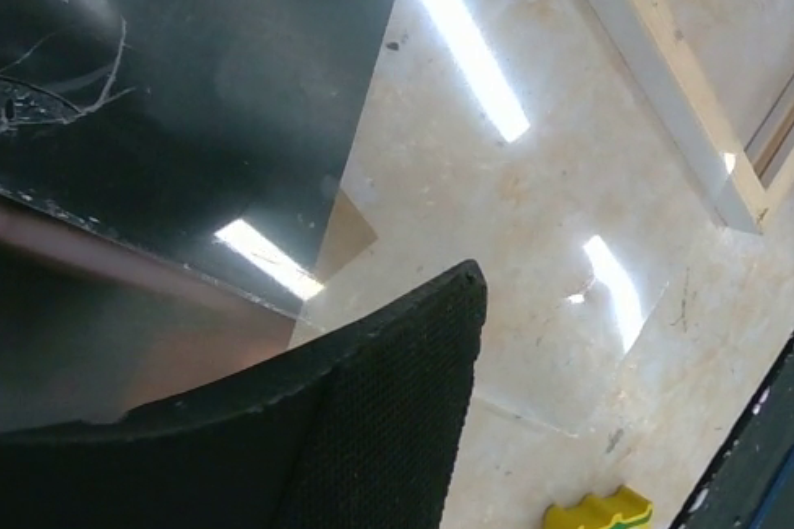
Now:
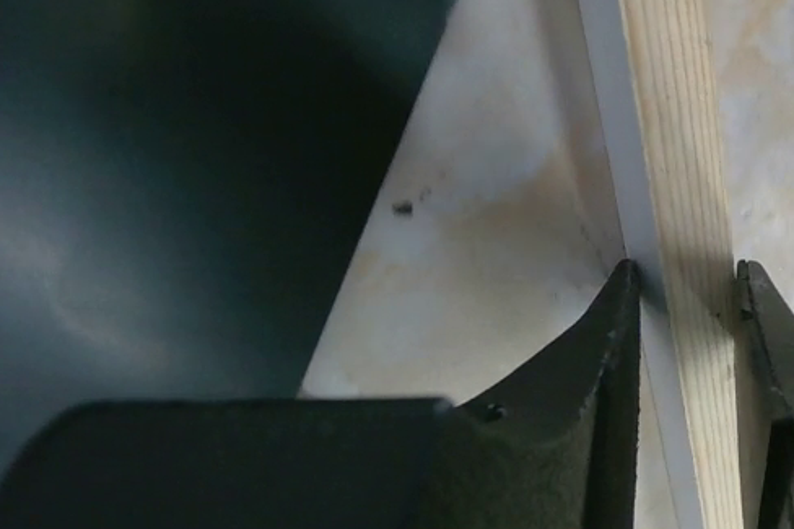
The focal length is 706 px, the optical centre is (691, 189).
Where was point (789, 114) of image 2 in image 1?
[598, 1]
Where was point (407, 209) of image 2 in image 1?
[395, 46]
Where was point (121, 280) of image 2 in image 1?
[245, 75]
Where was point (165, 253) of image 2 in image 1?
[270, 58]
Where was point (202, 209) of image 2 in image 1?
[290, 31]
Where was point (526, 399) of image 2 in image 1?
on the gripper
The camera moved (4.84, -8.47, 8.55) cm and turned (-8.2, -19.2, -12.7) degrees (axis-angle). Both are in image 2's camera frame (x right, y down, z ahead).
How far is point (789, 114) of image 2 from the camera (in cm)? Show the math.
Same point in image 1: (598, 1)
Lens distortion: small
With the camera's turn undone = (598, 1) rotated by (8.2, 19.2, 12.7) degrees = (897, -108)
Disparity in y = -108 - 114 = -222 px
Pixels from centre = -108 - 189 = -297 px
Depth = (focal length × move down - pixels from centre × move ahead) / disparity = (706 × (-8.47) - (-297) × 8.55) / (-222) = (-5979.82 - (-2539.35)) / (-222) = -3440.47 / (-222) = 15.5 cm
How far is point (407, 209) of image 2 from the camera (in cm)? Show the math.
Same point in image 1: (395, 46)
Lens distortion: small
With the camera's turn undone = (395, 46) rotated by (8.2, 19.2, 12.7) degrees = (687, -84)
Disparity in y = -84 - 209 = -293 px
Pixels from centre = -84 - 189 = -273 px
Depth = (focal length × move down - pixels from centre × move ahead) / disparity = (706 × (-8.47) - (-273) × 8.55) / (-293) = (-5979.82 - (-2334.15)) / (-293) = -3645.67 / (-293) = 12.4 cm
